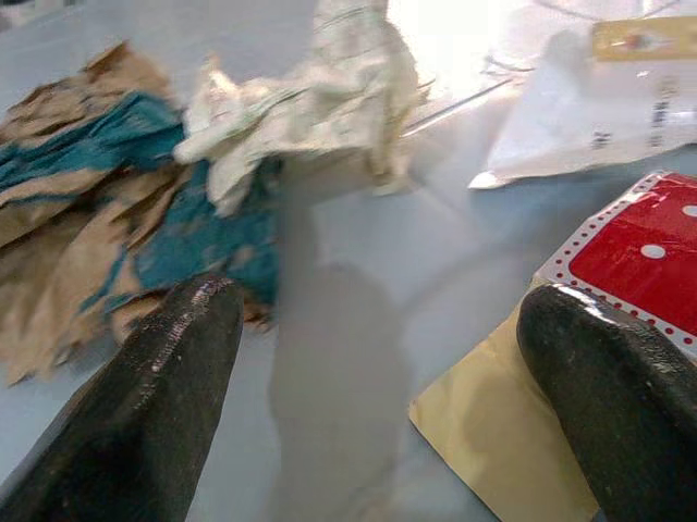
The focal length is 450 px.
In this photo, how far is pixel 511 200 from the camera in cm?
14.8

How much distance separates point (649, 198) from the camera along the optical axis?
0.124m

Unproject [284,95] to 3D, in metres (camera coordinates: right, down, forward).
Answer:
(-0.021, -0.053, 0.143)

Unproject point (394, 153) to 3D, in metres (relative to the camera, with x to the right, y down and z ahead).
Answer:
(0.017, -0.040, 0.170)

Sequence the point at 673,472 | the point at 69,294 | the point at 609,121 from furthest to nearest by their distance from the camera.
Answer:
1. the point at 609,121
2. the point at 69,294
3. the point at 673,472

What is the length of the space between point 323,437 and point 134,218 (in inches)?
3.44

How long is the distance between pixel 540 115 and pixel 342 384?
13.4 centimetres

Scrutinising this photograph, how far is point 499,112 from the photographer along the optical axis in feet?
0.624

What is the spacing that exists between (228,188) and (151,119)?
0.048m

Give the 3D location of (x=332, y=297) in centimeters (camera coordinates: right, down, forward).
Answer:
(-0.5, 1.1, 12.7)

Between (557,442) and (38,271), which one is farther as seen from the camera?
(38,271)

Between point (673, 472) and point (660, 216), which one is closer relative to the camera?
point (673, 472)

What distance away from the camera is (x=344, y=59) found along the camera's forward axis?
0.150m

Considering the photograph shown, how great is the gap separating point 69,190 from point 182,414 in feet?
0.319

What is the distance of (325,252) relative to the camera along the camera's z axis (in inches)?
5.45

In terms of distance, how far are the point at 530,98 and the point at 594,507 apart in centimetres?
15.9

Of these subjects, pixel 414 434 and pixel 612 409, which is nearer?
pixel 612 409

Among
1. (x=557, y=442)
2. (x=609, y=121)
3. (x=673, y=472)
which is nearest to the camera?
(x=673, y=472)

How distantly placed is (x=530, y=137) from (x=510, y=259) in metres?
0.063

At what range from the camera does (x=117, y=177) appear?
5.65 inches

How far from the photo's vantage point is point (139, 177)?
145 millimetres

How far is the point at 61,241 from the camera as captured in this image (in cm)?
13.6

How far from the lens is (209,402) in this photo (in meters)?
0.079
